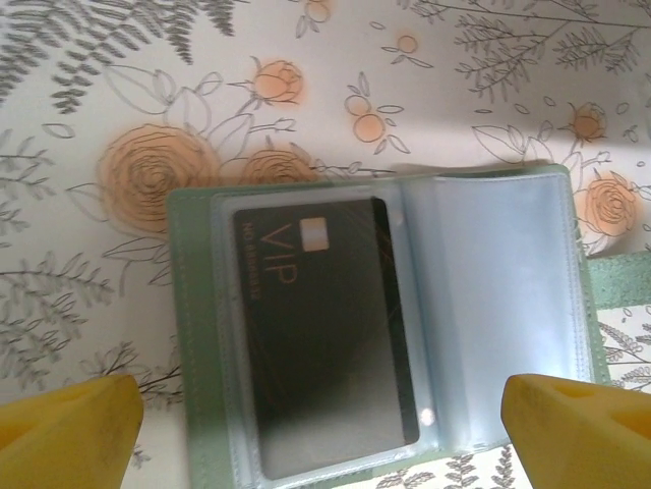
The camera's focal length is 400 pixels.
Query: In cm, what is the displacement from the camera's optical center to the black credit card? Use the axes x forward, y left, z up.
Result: (12.9, -0.1, -4.7)
